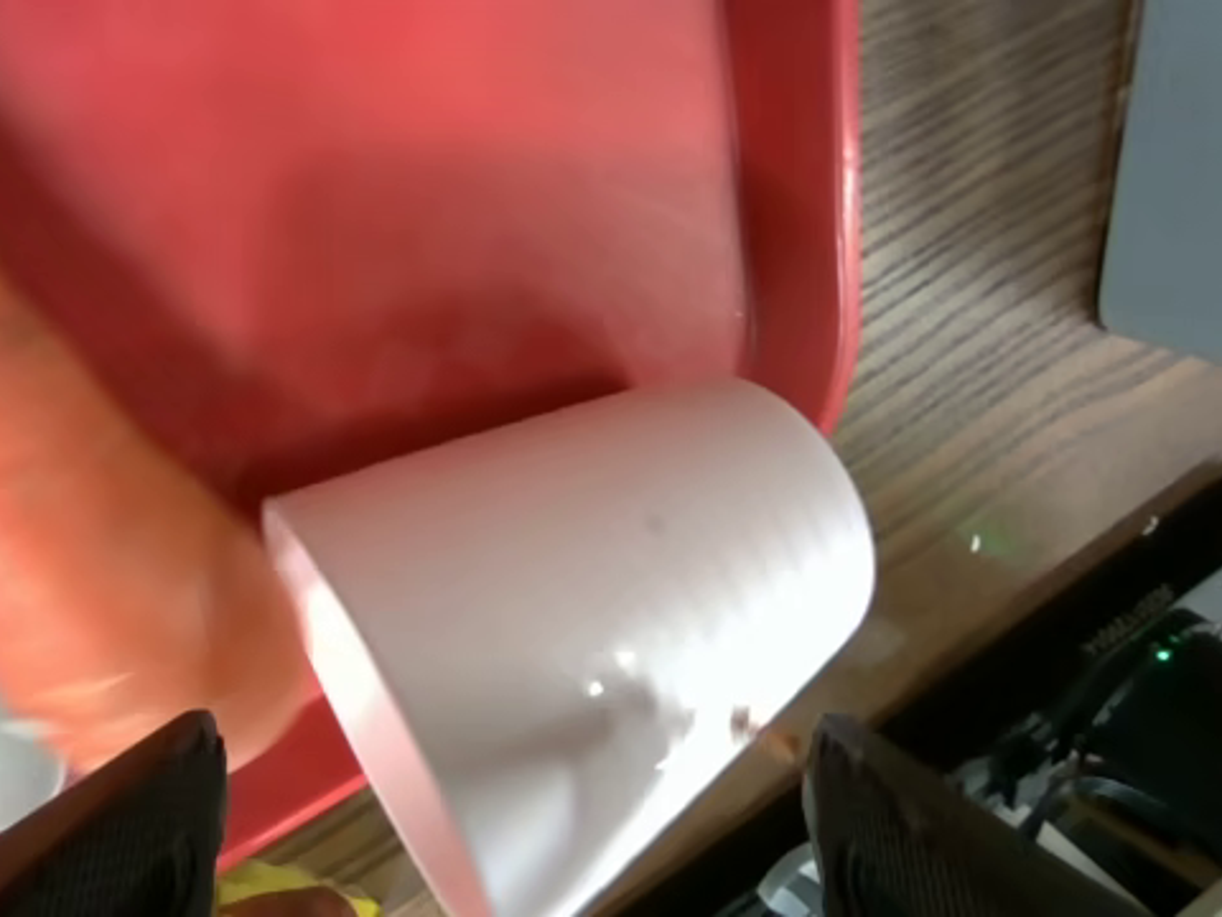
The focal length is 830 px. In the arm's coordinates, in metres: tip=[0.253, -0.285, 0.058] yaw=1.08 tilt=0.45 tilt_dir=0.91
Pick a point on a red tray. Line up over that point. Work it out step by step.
Red tray: at (378, 220)
Where the gripper would land: (515, 752)
Gap right in the image ≈ 0.007 m (measured parallel to the ground, though from here the point appears left of the landing spot)
Gap up in the image ≈ 0.044 m
Image right, in the arm's axes = (cos(yaw), sin(yaw)) = (cos(1.08), sin(1.08)) = (0.471, 0.882)
Image up, in the arm's axes = (-sin(yaw), cos(yaw)) = (-0.882, 0.471)
Move = gap right × image right + gap up × image up = 0.007 × (0.471, 0.882) + 0.044 × (-0.882, 0.471) = (-0.036, 0.027) m
New position = tip + move = (0.253, -0.285) + (-0.036, 0.027) = (0.217, -0.258) m
Length of the move = √((-0.036)² + 0.027²) = 0.045 m
Lined up to begin with (within 0.02 m)? 0.045 ≥ 0.02, so no
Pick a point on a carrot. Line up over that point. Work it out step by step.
Carrot: at (90, 569)
Where the gripper would land: (515, 752)
Gap right in the image ≈ -0.041 m
Gap up in the image ≈ 0.013 m
Image right, in the arm's axes = (cos(yaw), sin(yaw)) = (cos(1.08), sin(1.08)) = (0.471, 0.882)
Image up, in the arm's axes = (-sin(yaw), cos(yaw)) = (-0.882, 0.471)
Move = gap right × image right + gap up × image up = -0.041 × (0.471, 0.882) + 0.013 × (-0.882, 0.471) = (-0.031, -0.030) m
New position = tip + move = (0.253, -0.285) + (-0.031, -0.030) = (0.222, -0.315) m
Length of the move = √((-0.031)² + (-0.030)²) = 0.043 m
Lined up to begin with (within 0.02 m)? 0.043 ≥ 0.02, so no
